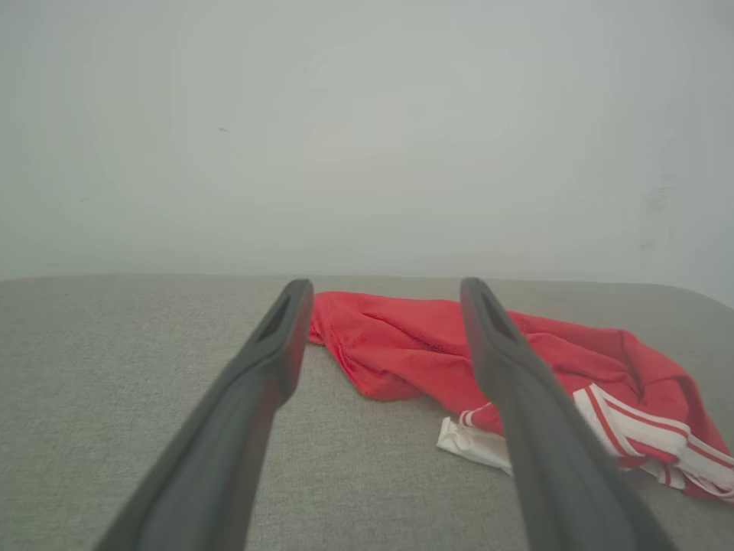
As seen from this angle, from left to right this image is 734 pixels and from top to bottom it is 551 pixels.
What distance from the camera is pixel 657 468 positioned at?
0.253m

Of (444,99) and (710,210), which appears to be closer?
(444,99)

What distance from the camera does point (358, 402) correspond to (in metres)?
0.298

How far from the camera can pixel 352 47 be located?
53.5 centimetres

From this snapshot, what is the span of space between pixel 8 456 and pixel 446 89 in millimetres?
629

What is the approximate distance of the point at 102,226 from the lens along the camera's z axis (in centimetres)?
60.3

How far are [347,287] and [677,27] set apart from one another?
71.7 cm

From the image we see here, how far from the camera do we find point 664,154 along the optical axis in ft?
2.199

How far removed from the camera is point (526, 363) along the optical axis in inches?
2.84

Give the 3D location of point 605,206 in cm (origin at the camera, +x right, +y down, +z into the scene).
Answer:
(47.3, -13.7, 70.1)

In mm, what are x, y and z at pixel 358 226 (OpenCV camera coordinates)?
(-13, -84, 655)

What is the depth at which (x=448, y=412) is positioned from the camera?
0.294 meters

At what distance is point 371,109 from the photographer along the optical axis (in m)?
0.574

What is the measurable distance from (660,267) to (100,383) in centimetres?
99.7

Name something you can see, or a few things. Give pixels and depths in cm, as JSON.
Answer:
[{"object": "garment", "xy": [410, 344], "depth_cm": 31.8}]

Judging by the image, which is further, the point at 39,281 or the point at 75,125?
the point at 75,125

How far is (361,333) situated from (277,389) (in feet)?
0.812

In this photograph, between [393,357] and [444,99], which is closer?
[393,357]
